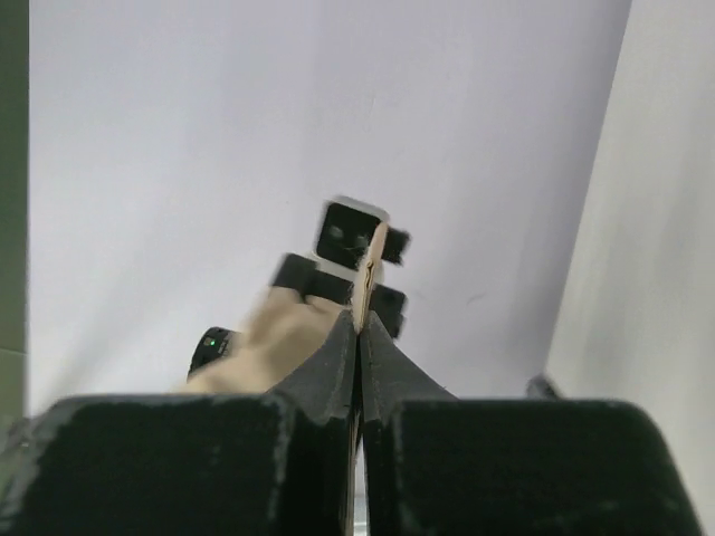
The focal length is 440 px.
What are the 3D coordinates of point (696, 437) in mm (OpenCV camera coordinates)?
(257, 129, 321)

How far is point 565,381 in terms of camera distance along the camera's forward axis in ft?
1.917

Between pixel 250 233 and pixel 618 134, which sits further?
pixel 250 233

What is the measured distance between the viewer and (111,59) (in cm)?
74.0

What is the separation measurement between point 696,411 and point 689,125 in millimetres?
265

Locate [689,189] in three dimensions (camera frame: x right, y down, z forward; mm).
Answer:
(303, -70, 389)

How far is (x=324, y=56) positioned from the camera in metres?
0.699

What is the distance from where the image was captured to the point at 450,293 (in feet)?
2.390

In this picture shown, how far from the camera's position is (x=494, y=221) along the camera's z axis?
70.3 centimetres

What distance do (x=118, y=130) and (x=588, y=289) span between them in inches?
31.17

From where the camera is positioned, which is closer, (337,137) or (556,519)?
(556,519)

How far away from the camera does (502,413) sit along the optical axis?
3.3 centimetres

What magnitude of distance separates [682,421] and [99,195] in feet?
2.895

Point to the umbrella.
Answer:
[364,274]

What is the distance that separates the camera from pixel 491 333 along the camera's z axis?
2.395 ft

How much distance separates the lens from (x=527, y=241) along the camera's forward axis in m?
0.701

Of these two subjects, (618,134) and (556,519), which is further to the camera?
(618,134)

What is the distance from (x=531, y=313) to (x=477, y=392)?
0.165m
